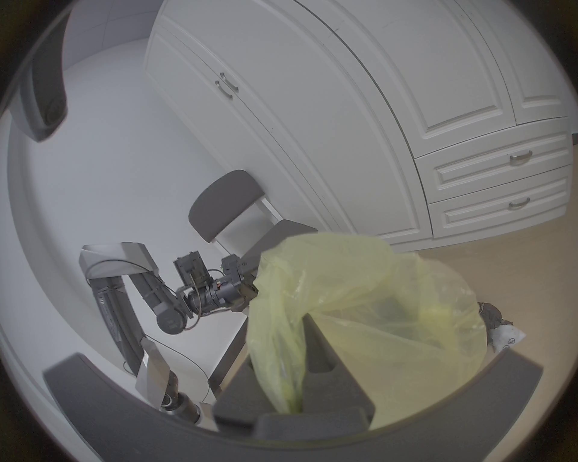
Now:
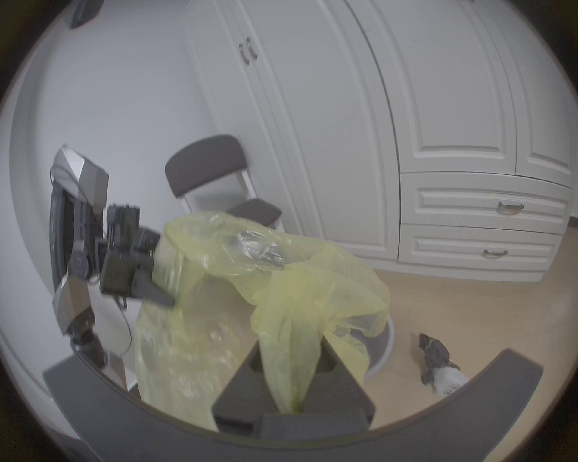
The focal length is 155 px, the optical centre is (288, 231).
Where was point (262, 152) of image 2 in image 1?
[275, 176]
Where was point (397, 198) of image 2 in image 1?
[418, 182]
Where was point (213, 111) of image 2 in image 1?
[214, 151]
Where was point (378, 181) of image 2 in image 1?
[395, 172]
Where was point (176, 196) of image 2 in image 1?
[208, 240]
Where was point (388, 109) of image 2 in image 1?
[384, 102]
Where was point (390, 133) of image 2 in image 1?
[394, 124]
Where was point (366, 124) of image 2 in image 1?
[369, 122]
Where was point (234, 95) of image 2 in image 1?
[230, 131]
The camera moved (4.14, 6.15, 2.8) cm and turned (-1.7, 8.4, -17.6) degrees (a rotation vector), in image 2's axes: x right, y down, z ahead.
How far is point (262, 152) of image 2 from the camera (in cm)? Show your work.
In image 1: (275, 176)
Lens distortion: too large to triangulate
Depth by eye ~ 65.3 cm
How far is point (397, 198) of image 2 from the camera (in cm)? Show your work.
In image 1: (418, 182)
Lens distortion: too large to triangulate
Depth by eye ~ 44.6 cm
